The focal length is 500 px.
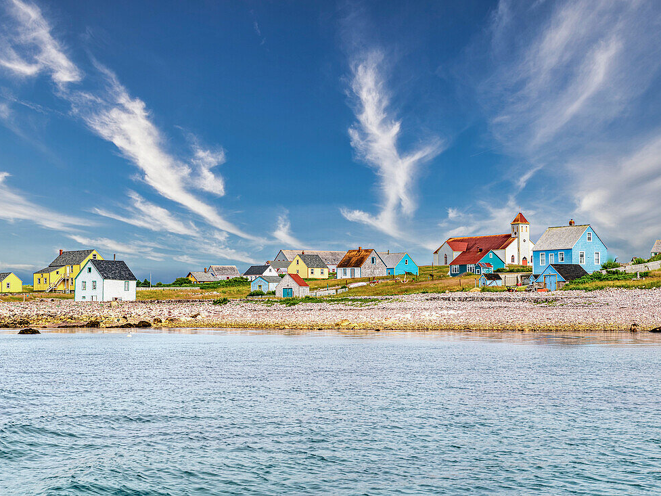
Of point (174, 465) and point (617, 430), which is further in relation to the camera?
point (617, 430)

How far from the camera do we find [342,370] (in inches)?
806

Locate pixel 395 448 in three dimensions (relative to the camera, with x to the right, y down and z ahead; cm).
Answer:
(138, 428, 1065)

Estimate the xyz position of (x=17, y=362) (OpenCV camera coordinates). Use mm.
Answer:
(-15063, 5514, 23638)

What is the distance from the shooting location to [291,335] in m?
37.3

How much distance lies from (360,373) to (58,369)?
1301 centimetres

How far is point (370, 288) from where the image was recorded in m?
77.4

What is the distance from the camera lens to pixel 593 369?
1963 centimetres

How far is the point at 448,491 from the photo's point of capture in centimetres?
835

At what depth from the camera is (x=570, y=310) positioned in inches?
1672

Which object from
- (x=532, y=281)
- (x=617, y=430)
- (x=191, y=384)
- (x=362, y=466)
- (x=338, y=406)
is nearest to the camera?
(x=362, y=466)

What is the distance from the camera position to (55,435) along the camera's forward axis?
38.5 ft

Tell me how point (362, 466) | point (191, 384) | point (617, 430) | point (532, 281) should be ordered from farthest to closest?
point (532, 281) → point (191, 384) → point (617, 430) → point (362, 466)

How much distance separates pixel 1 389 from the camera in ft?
56.3

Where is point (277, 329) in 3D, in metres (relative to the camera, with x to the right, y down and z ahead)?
(-4.65, 7.16, 43.66)

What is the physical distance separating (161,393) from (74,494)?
807 centimetres

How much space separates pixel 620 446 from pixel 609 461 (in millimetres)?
1091

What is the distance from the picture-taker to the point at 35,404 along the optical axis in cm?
1481

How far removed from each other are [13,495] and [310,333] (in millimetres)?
31255

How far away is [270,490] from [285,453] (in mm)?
1965

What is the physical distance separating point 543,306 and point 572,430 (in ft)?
120

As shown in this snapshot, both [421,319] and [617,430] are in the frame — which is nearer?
[617,430]

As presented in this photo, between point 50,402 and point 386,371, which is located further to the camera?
point 386,371
